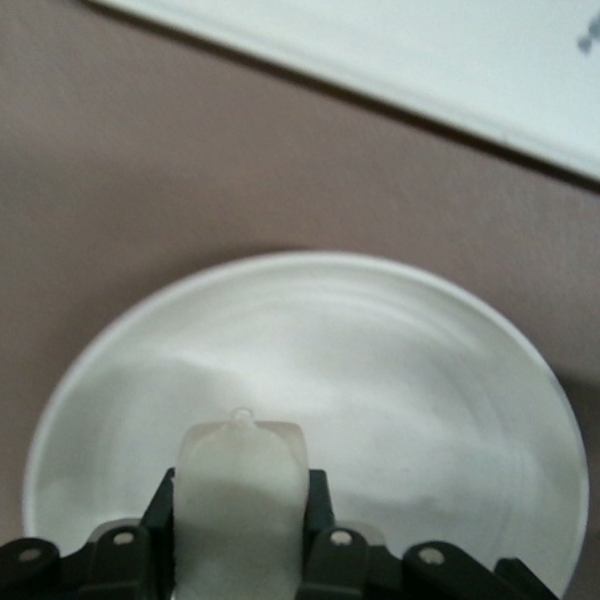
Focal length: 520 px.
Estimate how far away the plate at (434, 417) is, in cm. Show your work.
Real size: about 17.9 cm
Opposite edges: (56, 390), (578, 434)
Size in the image = sqrt((578 - 56)^2 + (434 - 390)^2) = 524 px
Distance from the camera = focal length * real size / size in the image = 520 * 17.9 / 524 = 17.8 cm
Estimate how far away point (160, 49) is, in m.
0.16
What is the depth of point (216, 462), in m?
0.12
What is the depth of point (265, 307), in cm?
16.7
